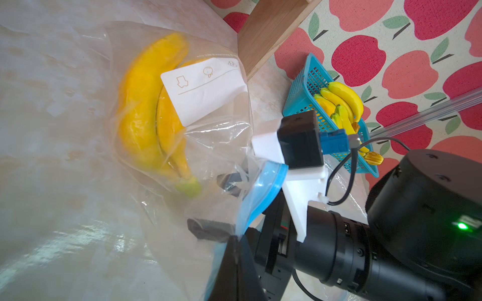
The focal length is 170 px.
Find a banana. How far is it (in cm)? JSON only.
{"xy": [337, 87], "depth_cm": 54.2}
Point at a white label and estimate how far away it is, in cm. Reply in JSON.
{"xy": [203, 85], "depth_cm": 16.2}
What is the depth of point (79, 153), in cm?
18.7
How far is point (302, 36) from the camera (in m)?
0.550
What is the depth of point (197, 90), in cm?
16.0
